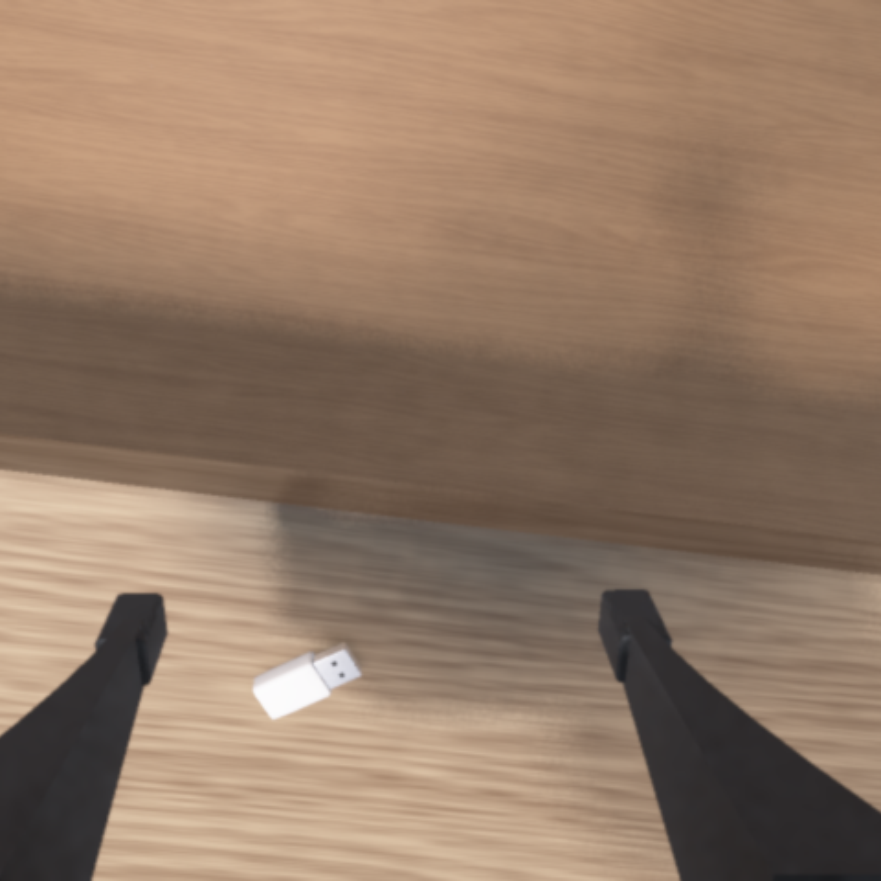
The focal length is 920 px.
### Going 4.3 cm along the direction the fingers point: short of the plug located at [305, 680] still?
yes

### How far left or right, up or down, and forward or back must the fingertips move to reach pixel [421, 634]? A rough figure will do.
1 cm to the right, 8 cm down and 10 cm forward

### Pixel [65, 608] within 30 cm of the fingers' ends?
yes

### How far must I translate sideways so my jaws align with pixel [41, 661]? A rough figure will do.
11 cm to the left

